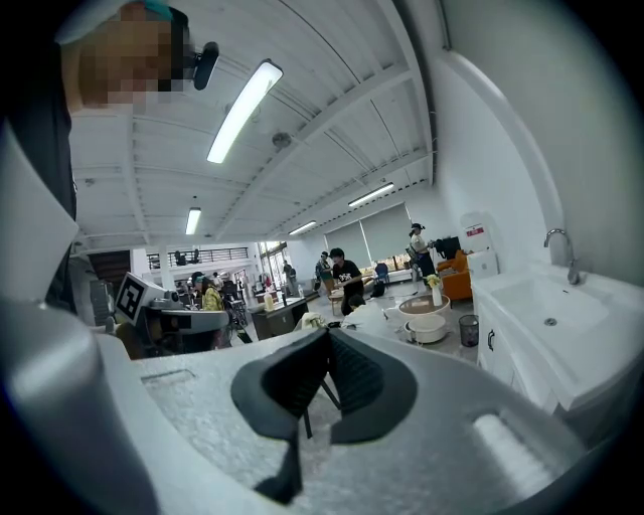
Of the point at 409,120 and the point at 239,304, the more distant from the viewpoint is the point at 239,304.
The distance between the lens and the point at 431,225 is 4.05 metres.
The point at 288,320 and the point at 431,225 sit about 4.62 metres from each other.
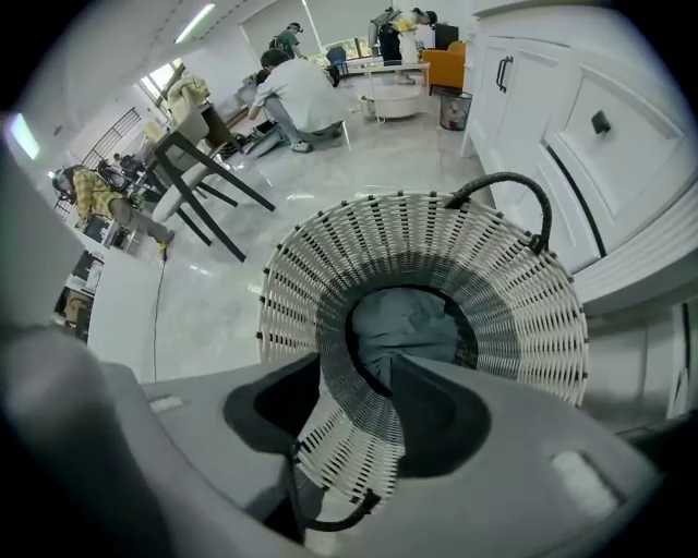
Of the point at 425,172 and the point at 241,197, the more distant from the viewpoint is the point at 241,197.
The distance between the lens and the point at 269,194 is 0.98 metres.
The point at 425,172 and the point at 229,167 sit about 2.09 metres from each other.
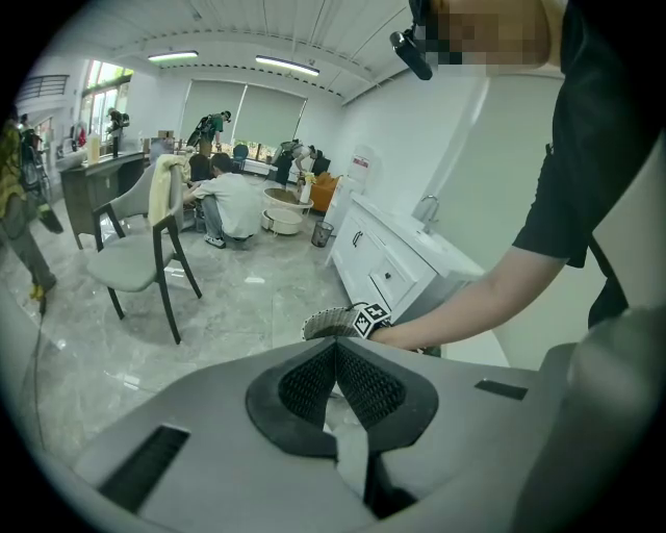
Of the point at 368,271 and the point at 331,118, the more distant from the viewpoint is the point at 331,118.
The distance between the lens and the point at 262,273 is 1.30 metres.
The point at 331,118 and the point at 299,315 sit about 5.15 metres from each other.
